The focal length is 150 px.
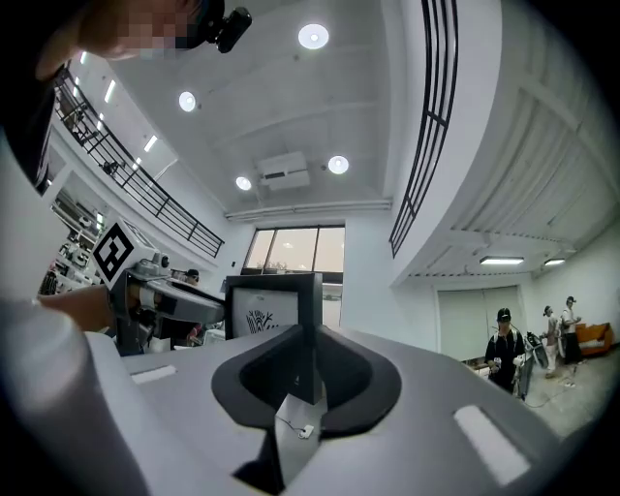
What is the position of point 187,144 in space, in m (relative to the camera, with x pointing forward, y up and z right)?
(3.309, 3.475, -3.926)

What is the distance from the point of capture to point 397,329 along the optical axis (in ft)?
9.245

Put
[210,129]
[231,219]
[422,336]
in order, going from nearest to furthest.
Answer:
[422,336]
[210,129]
[231,219]

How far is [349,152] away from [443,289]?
15.073ft

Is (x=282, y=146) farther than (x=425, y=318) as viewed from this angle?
Yes

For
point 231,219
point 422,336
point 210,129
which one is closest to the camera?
point 422,336

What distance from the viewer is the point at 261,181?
455.2 cm

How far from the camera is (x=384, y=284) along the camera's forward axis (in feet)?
11.113

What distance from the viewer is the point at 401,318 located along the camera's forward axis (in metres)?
2.911

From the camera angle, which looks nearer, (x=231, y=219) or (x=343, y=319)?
(x=343, y=319)

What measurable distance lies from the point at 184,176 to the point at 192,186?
1.408 feet

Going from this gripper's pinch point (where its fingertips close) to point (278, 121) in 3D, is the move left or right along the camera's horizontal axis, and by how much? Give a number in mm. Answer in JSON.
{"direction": "left", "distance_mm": 831}

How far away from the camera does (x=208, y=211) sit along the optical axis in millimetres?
4758

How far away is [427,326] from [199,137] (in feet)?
28.114

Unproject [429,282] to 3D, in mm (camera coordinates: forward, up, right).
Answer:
(3027, -775, 3046)

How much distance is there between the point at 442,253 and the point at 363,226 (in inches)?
96.26

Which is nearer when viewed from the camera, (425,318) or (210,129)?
(425,318)

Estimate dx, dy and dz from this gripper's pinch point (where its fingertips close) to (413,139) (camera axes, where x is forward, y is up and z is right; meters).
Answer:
(1.827, 2.102, 1.914)

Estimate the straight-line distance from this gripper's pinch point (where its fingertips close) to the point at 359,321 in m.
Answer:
3.669

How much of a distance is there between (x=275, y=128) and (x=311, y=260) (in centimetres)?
411.4

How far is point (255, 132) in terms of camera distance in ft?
11.729

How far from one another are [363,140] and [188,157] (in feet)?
18.197

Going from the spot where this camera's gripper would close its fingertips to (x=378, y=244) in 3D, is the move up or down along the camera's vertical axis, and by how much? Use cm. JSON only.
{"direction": "up", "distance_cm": 24.7}

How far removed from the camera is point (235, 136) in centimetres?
364.9

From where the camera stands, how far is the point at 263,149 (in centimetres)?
408.0

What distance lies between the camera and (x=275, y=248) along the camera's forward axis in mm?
5088

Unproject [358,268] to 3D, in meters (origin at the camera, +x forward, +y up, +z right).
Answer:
(3.766, -0.461, 1.346)
